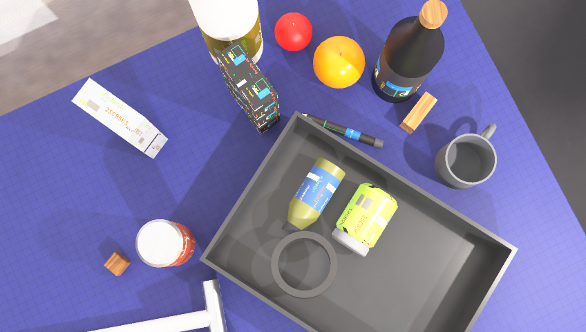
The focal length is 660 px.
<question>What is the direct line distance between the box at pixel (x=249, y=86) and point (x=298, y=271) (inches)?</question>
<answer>12.2 inches</answer>
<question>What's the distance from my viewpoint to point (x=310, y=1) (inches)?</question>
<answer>42.5 inches</answer>
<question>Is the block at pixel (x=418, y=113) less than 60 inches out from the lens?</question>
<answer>yes</answer>
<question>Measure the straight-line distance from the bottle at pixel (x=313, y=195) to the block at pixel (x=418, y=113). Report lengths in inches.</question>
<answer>8.2 inches</answer>
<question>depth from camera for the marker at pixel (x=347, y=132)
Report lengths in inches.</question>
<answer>40.8 inches</answer>
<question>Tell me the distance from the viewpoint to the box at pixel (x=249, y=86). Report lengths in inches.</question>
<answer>34.4 inches</answer>
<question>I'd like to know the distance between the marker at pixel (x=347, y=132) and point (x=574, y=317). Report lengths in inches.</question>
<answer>17.7 inches</answer>
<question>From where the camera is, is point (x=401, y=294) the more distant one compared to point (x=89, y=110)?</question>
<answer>yes</answer>
